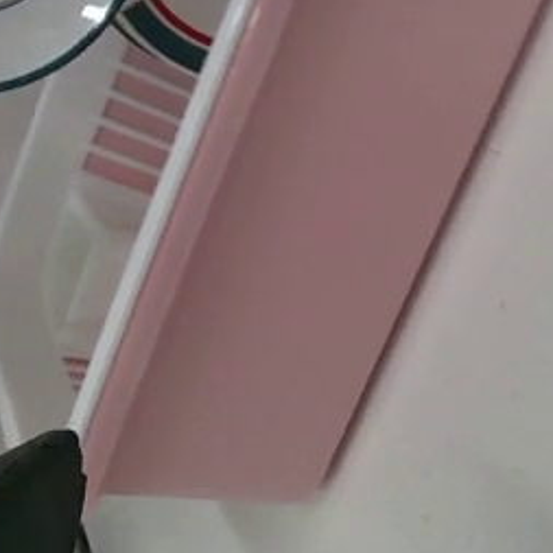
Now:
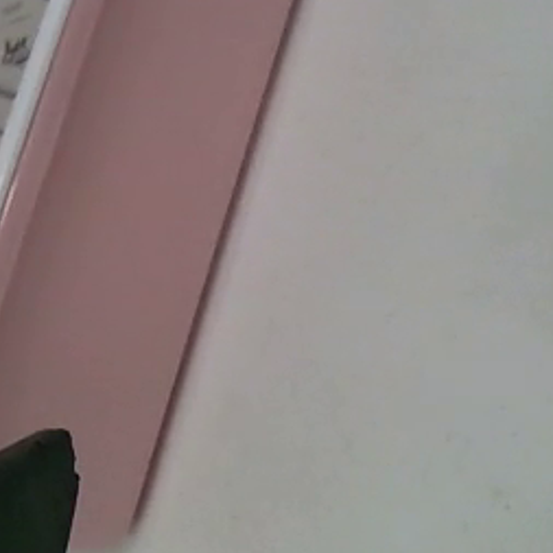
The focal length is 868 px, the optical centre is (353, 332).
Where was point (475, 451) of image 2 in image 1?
out of view
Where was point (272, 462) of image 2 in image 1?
[477, 469]
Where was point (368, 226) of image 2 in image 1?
out of view
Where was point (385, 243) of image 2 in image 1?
out of view
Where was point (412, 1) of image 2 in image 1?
out of view
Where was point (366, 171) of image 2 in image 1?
out of view
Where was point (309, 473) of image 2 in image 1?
[516, 498]
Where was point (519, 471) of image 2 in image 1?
out of view
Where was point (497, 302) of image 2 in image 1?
out of view
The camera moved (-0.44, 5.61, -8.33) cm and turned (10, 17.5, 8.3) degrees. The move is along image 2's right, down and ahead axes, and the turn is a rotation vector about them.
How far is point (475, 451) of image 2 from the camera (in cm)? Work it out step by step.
Match in image 1: out of view, so can't triangulate
Estimated depth ≈ 36.1 cm
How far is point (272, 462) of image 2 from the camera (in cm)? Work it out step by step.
Match in image 1: (477, 469)
Lens distortion: small
With the camera's turn undone = (477, 469) rotated by (-10, -17.5, -8.3) degrees = (241, 630)
Shift in y = 630 − 462 = 168 px
Pixels from centre = 630 − 332 = 298 px
Depth = (focal length × move down − pixels from centre × move ahead) ÷ shift = (868 × 5.61 − 298 × (-8.33)) ÷ 168 = (4869.48 − (-2482.34)) ÷ 168 = 7351.82 ÷ 168 = 43.8 cm
